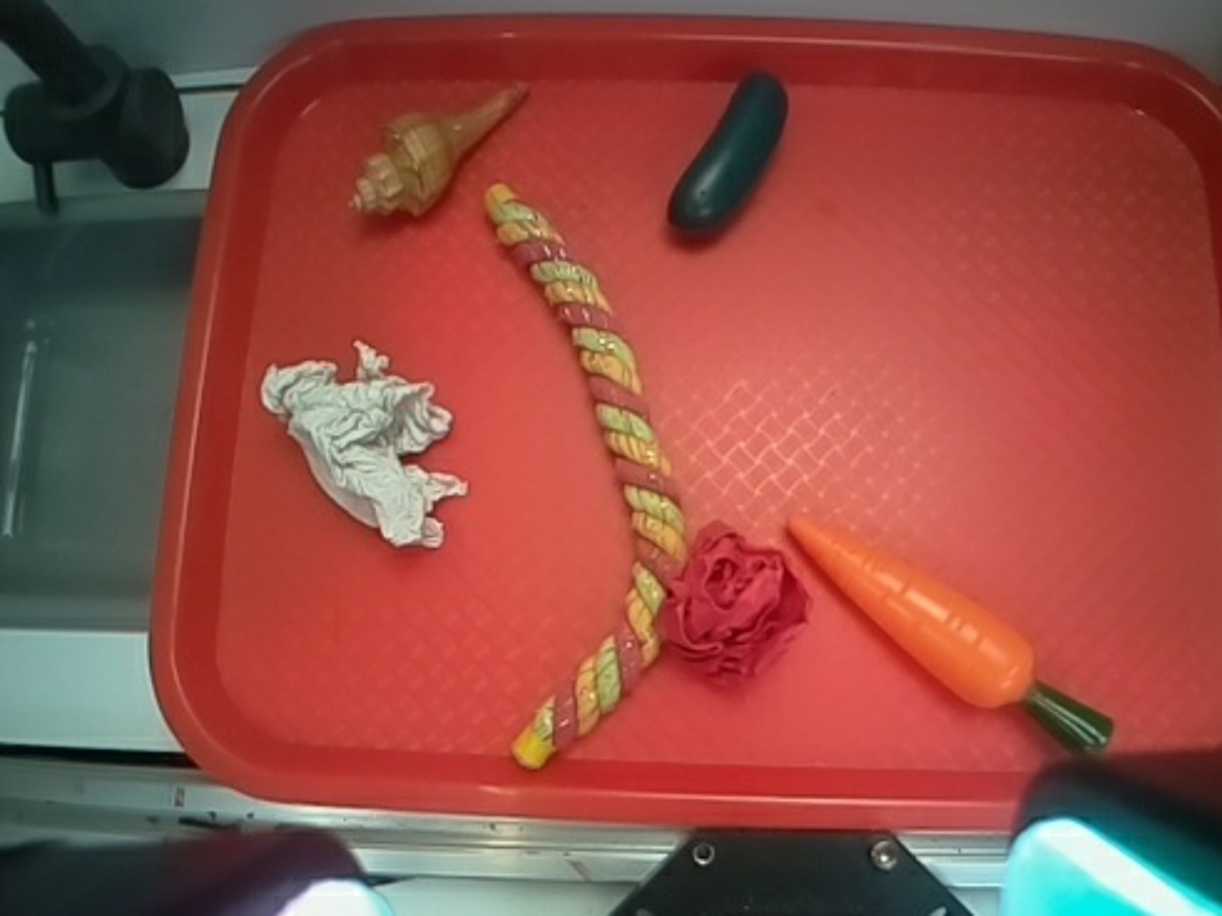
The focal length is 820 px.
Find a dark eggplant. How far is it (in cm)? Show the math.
Location: (730, 150)
Opposite edges: (684, 240), (780, 83)
Apparent size = sqrt((780 - 684)^2 + (240 - 83)^2) = 184 px
True size: about 6.7 cm
Depth = focal length * true size / apparent size = 820 * 6.7 / 184 = 29.9 cm
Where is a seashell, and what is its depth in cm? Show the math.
Location: (426, 150)
Opposite edges: (401, 118), (459, 165)
Apparent size = sqrt((459 - 401)^2 + (165 - 118)^2) = 75 px
True size: about 2.5 cm
Depth = focal length * true size / apparent size = 820 * 2.5 / 75 = 27.3 cm
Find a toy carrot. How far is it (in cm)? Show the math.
Location: (937, 630)
Opposite edges: (921, 666), (973, 602)
Apparent size = sqrt((973 - 921)^2 + (666 - 602)^2) = 82 px
True size: about 2.6 cm
Depth = focal length * true size / apparent size = 820 * 2.6 / 82 = 26.0 cm
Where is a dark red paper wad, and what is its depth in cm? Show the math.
Location: (730, 598)
Opposite edges: (704, 672), (767, 545)
Apparent size = sqrt((767 - 704)^2 + (672 - 545)^2) = 142 px
True size: about 4.4 cm
Depth = focal length * true size / apparent size = 820 * 4.4 / 142 = 25.4 cm
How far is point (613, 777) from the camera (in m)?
0.264
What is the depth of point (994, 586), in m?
0.283
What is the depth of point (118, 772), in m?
0.275
